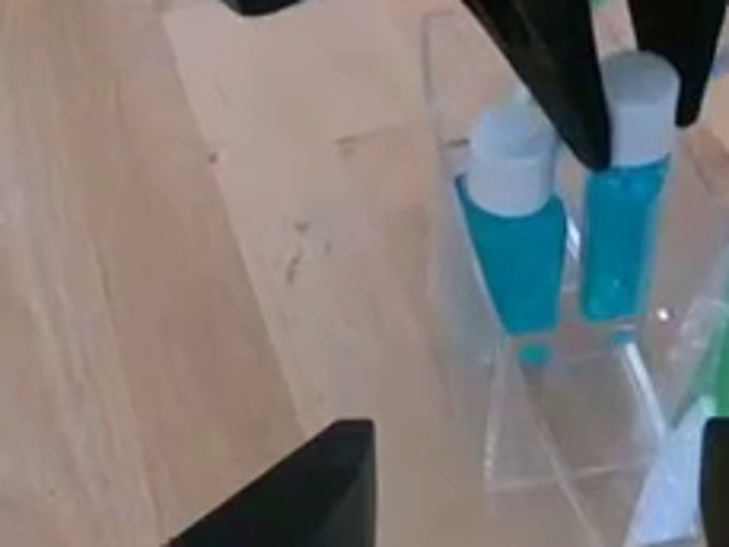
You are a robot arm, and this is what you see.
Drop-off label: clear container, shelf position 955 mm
For this photo, is the point at 619,112 or the point at 577,392 closer to the camera? The point at 619,112
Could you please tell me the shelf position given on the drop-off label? 955 mm
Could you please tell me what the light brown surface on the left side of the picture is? A wooden surface
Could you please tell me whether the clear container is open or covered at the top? The clear container is open at the top.
Is the point at 30,122 nearer the camera than the point at 52,408 is? Reply YES or NO. NO
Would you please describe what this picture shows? Black gripper fingers reach toward two small bottles of blue liquid with white caps, which are in a clear container on a light wooden surface.
What's the depth to the point at 619,211? 27 cm
How far away does the point at 358,160 sit from the point where this was shot? 39 cm
